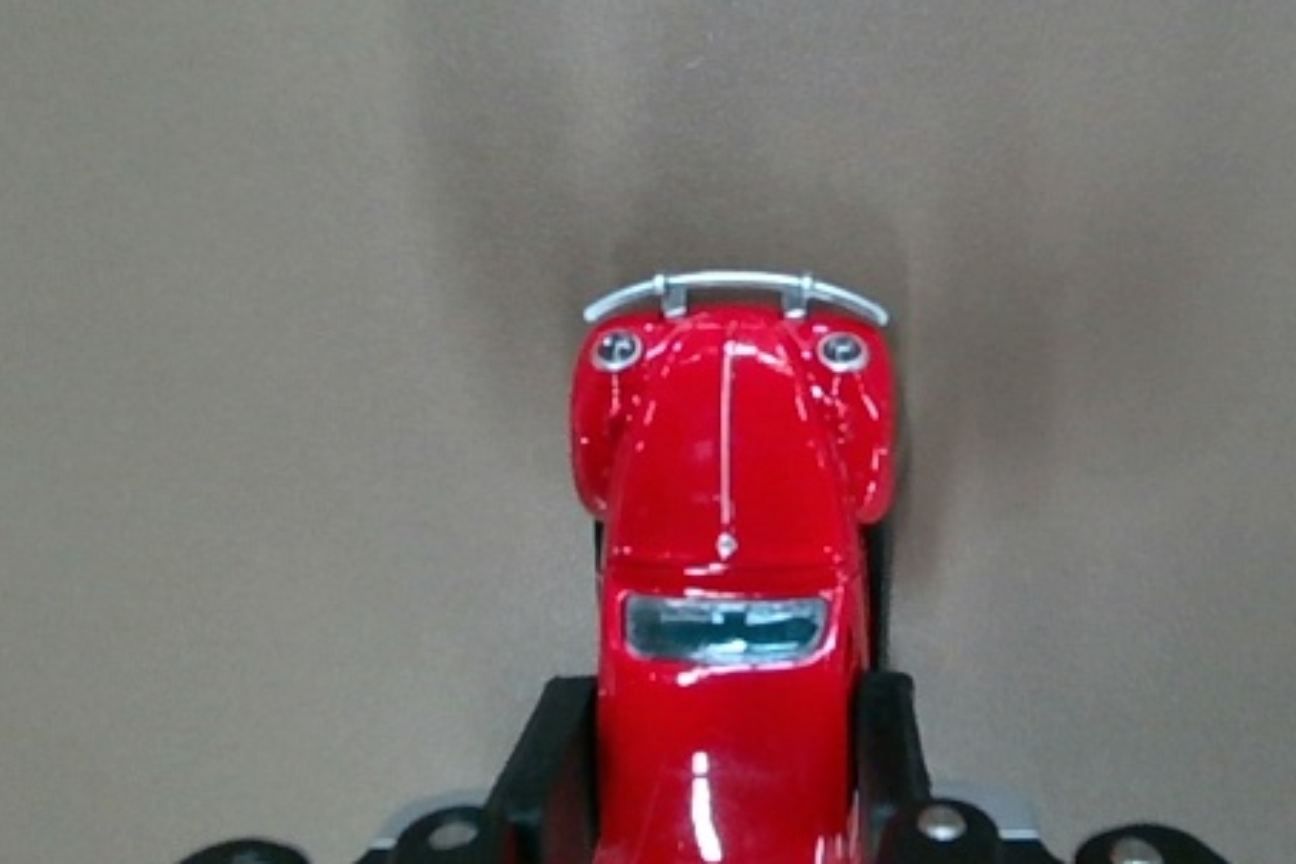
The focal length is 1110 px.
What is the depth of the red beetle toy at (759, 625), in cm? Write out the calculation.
Real size: about 3.6 cm
Edge pixels: (602, 625), (874, 625)
Apparent size = 874 - 602 = 272 px
Distance = focal length * real size / apparent size = 1110 * 3.6 / 272 = 14.7 cm
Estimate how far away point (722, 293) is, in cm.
15.2
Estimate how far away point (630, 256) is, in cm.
15.2
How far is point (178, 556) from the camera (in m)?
0.165
